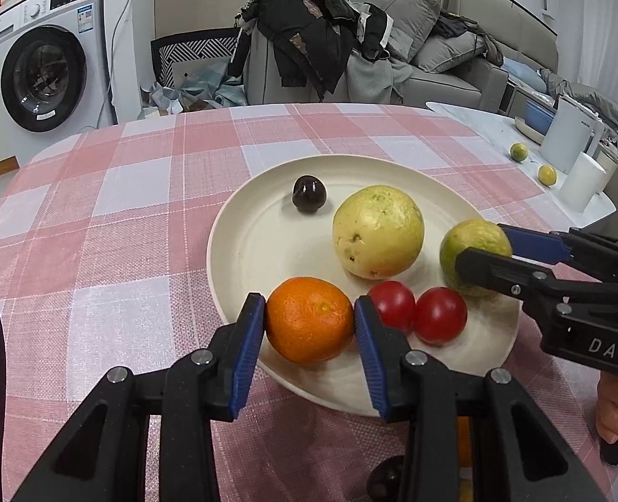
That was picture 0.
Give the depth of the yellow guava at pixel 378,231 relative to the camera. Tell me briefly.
About 13.9 centimeters.

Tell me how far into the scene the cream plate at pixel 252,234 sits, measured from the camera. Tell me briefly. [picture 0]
18.5 centimeters from the camera.

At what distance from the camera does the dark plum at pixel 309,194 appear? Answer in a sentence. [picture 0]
The depth is 19.8 centimeters.

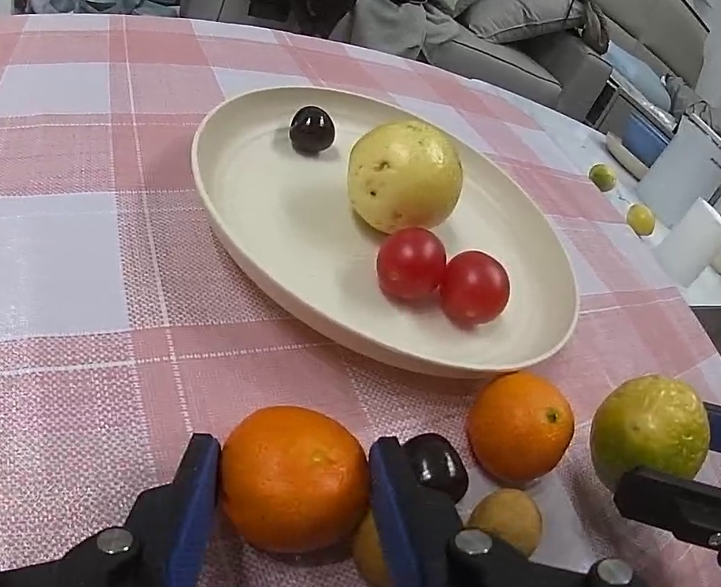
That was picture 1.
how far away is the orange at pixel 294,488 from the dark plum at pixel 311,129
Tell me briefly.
roughly 19.2 centimeters

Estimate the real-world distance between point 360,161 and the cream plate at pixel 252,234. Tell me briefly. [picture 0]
About 11.0 centimeters apart.

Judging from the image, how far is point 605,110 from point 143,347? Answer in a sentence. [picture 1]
It's about 145.8 centimeters.

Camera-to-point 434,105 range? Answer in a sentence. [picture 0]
It's 74.4 centimeters away.

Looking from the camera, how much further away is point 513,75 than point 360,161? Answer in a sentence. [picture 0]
Depth difference is 104.8 centimeters.

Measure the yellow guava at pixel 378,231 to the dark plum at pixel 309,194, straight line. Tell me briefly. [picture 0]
About 7.4 centimeters.

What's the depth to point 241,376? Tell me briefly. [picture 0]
Looks like 8.1 centimeters.

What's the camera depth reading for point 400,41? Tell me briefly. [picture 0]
Depth: 103.1 centimeters.

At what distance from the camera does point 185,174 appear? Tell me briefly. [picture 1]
Approximately 21.2 centimeters.

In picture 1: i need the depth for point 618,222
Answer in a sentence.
It's about 41.7 centimeters away.

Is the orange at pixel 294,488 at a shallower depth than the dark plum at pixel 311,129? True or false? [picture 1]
true

